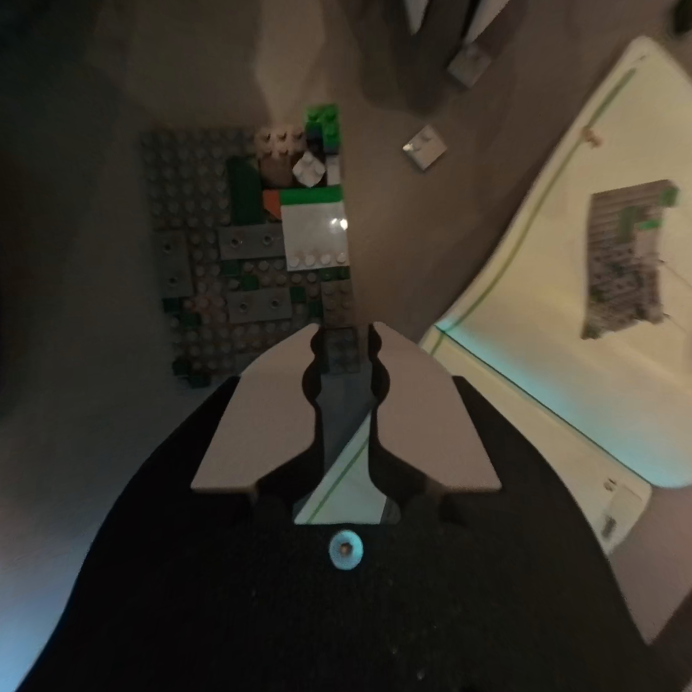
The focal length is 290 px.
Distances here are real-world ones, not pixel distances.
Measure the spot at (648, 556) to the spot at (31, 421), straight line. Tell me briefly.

approx 37.8 centimeters

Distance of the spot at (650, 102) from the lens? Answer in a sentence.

The depth is 16.2 centimeters.

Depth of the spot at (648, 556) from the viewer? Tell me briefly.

Approximately 19.0 centimeters.

